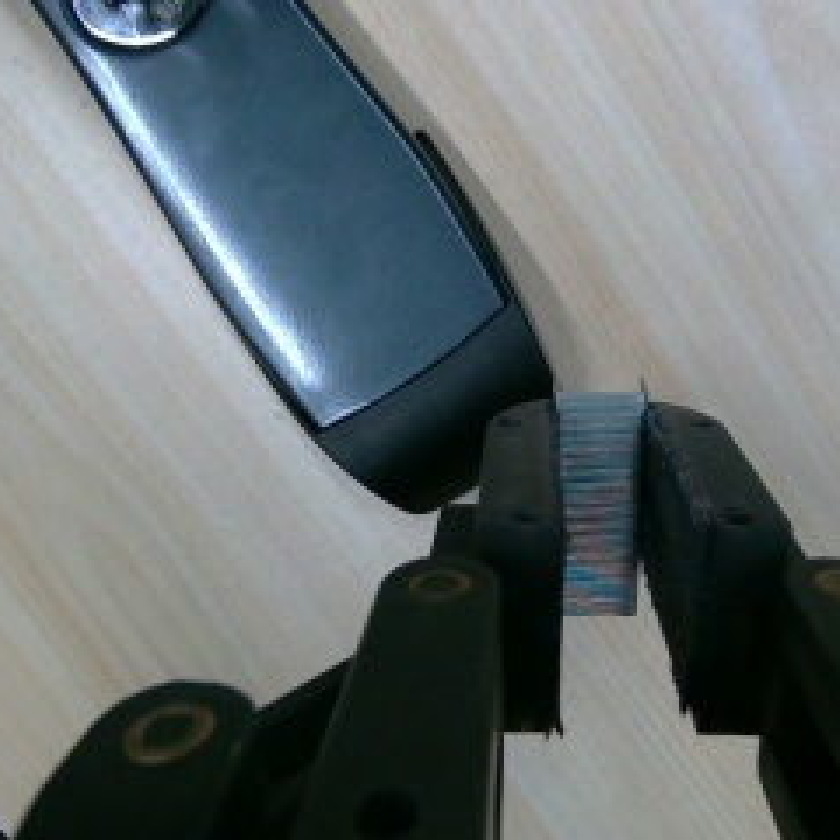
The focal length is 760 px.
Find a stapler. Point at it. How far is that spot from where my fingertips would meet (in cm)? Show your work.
Where the fingertips would meet: at (594, 463), depth ≈ 11.2 cm
Stapler: at (320, 225), depth ≈ 13.8 cm
Forward = object depth - fingertip depth = 13.8 - 11.2 = 2.6 cm
Right of the fingertips ≈ -4.8 cm
Down from the fingertips ≈ -4.2 cm
Straight-line distance = sqrt(forward^2 + right^2 + down^2) = sqrt(2.6^2 + (-4.8)^2 + (-4.2)^2) = 6.9 cm
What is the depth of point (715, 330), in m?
0.156
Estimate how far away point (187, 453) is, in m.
0.161
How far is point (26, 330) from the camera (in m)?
0.158
